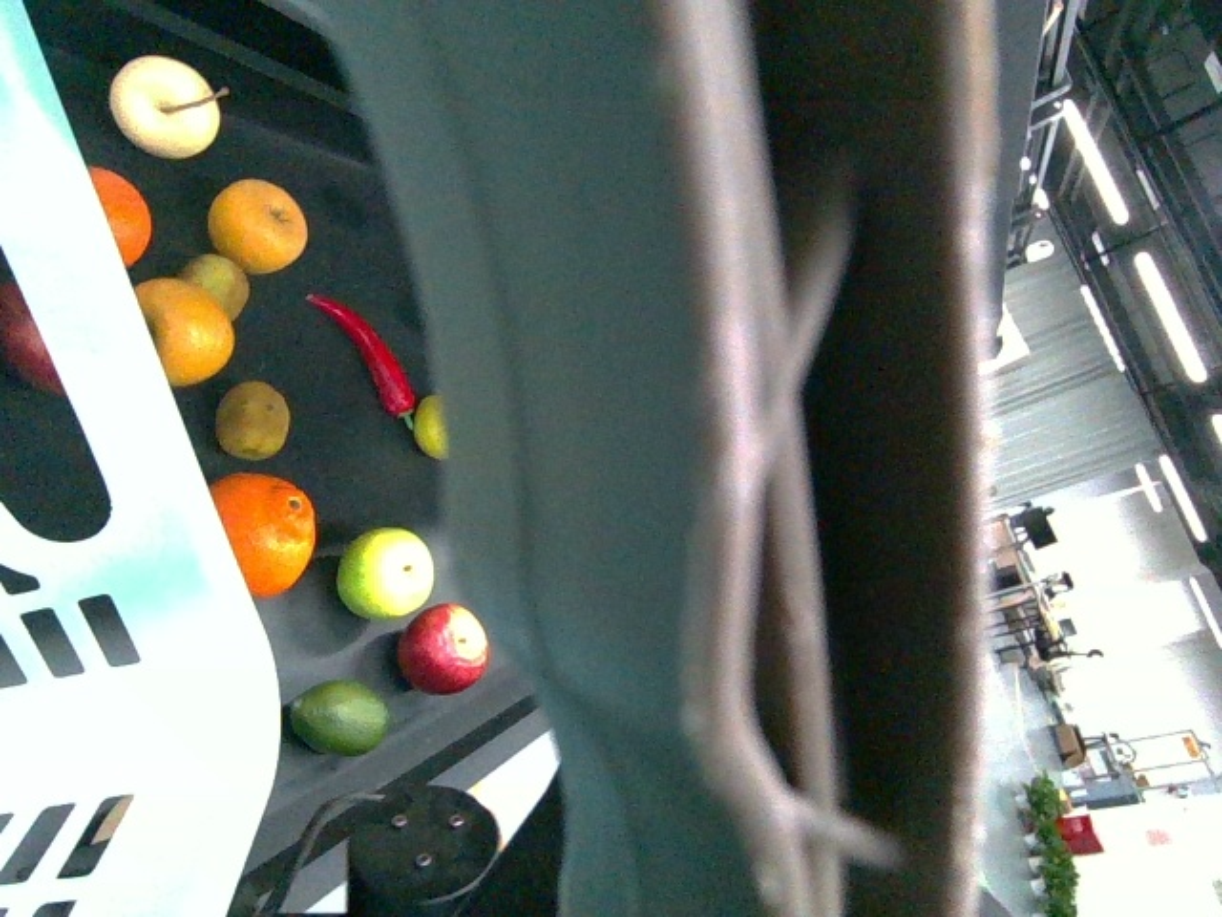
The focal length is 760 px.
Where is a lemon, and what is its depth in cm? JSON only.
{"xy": [252, 415], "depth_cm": 60.4}
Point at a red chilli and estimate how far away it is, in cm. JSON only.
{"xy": [396, 392], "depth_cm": 78.3}
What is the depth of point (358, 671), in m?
0.654
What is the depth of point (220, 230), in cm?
65.8
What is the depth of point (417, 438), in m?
0.809
